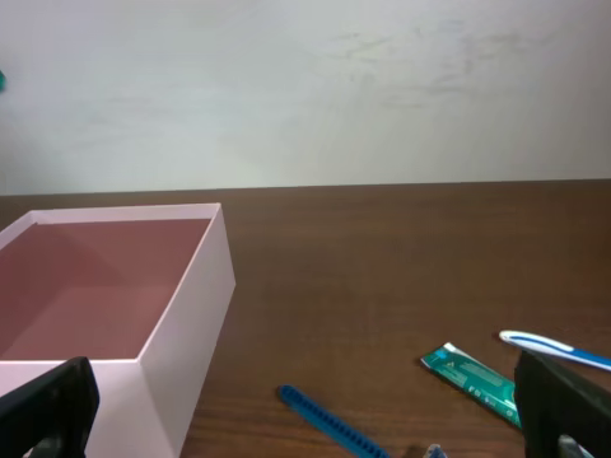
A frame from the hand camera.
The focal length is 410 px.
The camera is separated from the point at <103, 267> by 420 mm.
Of the two, the point at <410, 157> and the point at <14, 280>, the one nearest the camera is the point at <14, 280>.
Depth-wise, the point at <122, 94> exceeds the point at <367, 323> by 239 mm.
Of the point at <517, 347> and the point at <428, 129>, the one with the larger depth is the point at <428, 129>.
Measured in 3D, the distance from the point at <428, 129> to the point at <410, 157> is 46 mm.
